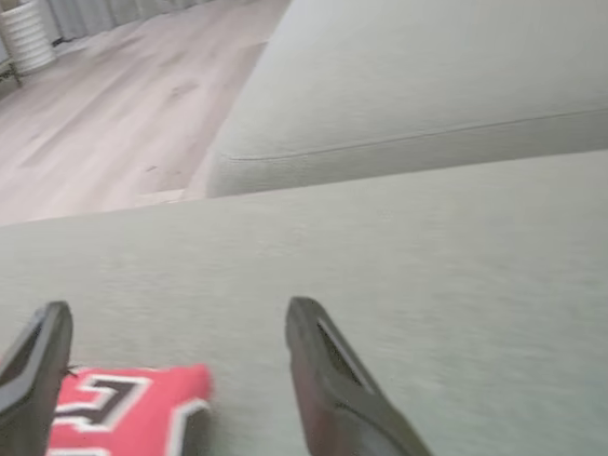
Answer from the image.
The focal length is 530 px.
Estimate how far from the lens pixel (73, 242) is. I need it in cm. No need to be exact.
The depth is 36 cm.
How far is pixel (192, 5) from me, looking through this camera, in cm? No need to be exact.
It's 345 cm away.
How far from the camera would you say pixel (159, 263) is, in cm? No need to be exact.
I'd estimate 30 cm.
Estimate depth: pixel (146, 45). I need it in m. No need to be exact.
Roughly 2.82 m.
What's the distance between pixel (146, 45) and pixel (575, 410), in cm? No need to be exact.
Roughly 298 cm in a straight line.
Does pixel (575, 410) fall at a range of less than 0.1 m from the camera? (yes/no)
no
